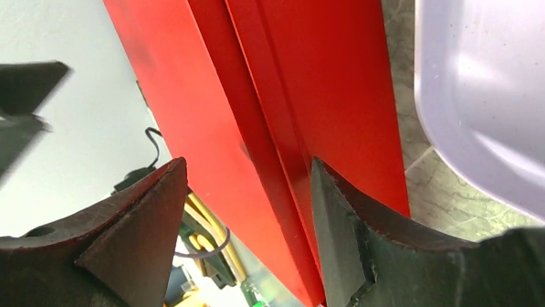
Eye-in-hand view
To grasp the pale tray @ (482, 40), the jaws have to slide right.
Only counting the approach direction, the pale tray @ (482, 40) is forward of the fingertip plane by 1.3 centimeters.
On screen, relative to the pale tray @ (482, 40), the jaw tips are lower.
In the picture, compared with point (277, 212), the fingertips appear higher.
